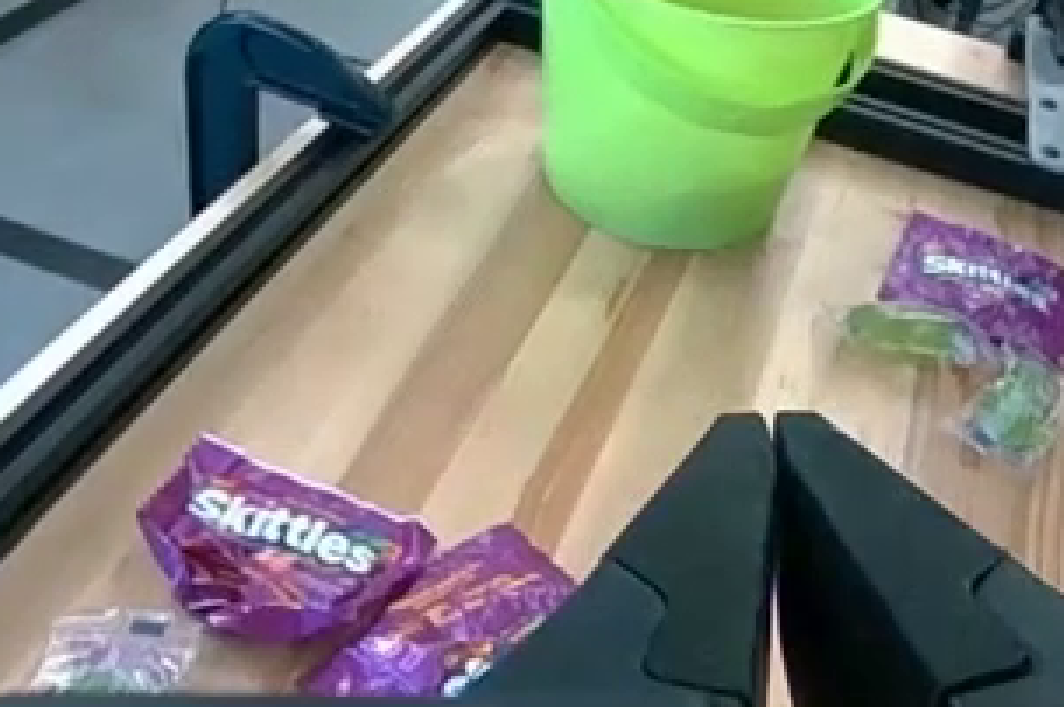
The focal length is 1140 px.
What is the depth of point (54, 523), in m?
0.325
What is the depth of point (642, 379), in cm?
42.0
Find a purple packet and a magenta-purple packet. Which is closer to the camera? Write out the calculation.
Purple packet: at (285, 558), depth ≈ 32.0 cm
Magenta-purple packet: at (960, 274), depth ≈ 50.1 cm
Compare the depths: 32.0 < 50.1
Closer to the camera: purple packet
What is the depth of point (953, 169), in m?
0.577
